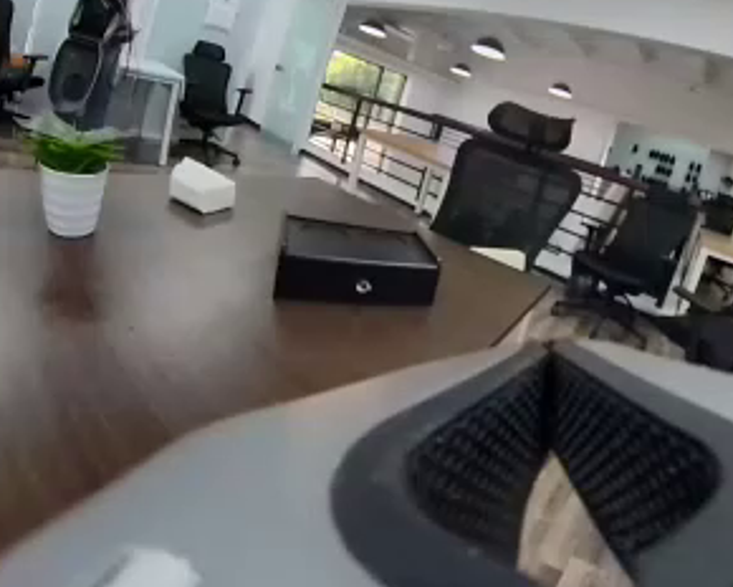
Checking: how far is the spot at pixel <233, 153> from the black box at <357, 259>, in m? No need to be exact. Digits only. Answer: 4.0
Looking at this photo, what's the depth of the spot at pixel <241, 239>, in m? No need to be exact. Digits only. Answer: 0.7
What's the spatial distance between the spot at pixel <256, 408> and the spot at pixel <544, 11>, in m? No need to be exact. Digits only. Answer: 3.4
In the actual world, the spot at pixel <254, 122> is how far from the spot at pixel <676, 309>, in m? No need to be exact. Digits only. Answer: 5.3
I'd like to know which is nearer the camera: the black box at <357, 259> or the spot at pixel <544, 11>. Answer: black box at <357, 259>
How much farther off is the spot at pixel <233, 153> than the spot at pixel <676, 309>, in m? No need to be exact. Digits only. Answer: 1.7
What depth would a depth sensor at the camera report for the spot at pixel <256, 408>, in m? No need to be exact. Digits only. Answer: 0.4
